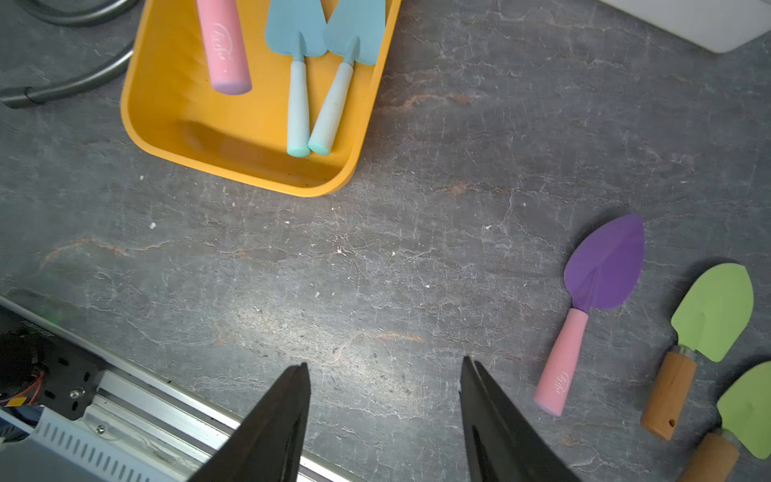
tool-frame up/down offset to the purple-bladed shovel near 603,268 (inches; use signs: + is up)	-3
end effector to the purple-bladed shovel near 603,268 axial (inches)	7
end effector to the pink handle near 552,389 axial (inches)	5
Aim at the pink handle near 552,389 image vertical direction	down
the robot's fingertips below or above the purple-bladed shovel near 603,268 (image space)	below
